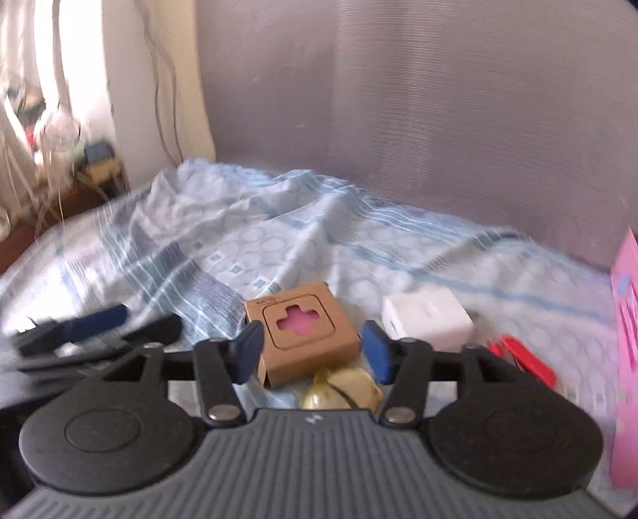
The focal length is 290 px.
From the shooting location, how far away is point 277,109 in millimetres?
451

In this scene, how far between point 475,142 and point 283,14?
1.102 ft

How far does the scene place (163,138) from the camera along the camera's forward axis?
0.612 m

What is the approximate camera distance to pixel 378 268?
285 mm

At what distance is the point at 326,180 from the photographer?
42.5 centimetres

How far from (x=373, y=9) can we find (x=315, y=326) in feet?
1.257

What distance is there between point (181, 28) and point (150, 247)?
0.477 meters

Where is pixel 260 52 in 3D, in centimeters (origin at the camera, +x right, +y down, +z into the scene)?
(-8.4, -33.6, 40.0)

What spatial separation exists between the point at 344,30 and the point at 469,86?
182 millimetres

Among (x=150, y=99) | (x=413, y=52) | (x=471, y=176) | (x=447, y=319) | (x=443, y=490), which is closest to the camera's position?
(x=443, y=490)

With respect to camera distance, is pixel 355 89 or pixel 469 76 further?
pixel 355 89

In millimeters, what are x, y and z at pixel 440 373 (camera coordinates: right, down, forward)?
(40, 36, 81)

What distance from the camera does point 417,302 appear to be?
0.671 feet

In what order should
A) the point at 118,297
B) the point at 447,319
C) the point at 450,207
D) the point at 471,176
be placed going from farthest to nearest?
the point at 450,207 > the point at 471,176 > the point at 118,297 > the point at 447,319

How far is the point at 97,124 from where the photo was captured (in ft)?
1.718

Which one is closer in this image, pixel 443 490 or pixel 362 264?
pixel 443 490

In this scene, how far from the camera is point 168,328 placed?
13.5 cm

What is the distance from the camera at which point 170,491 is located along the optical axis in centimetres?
3.3

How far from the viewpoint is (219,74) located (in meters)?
0.464

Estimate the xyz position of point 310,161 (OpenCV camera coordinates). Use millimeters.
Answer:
(-3, -159, 476)

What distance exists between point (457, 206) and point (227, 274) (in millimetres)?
310

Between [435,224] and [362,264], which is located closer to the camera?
[362,264]

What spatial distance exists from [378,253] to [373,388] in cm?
17.0
